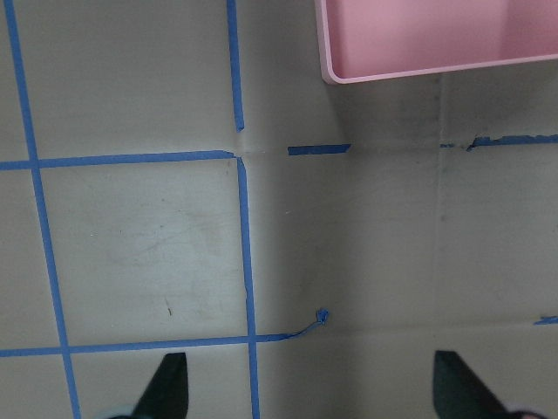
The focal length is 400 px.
* **the spot at pixel (530, 122) z-depth:** 0.480 metres
* **3D distance between the spot at pixel (530, 122) and the spot at pixel (253, 31):** 0.342 metres
* **the spot at pixel (218, 233) depth:** 0.494 metres
* **range to the spot at pixel (440, 257):** 0.511 metres
* **the spot at pixel (483, 195) depth value:** 0.496 metres
* **depth reading for the spot at pixel (19, 48):** 0.444 metres
* **the spot at pixel (240, 248) distance from the spot at pixel (218, 233):** 0.032 metres
* **the spot at pixel (240, 248) camera depth:** 0.499 metres
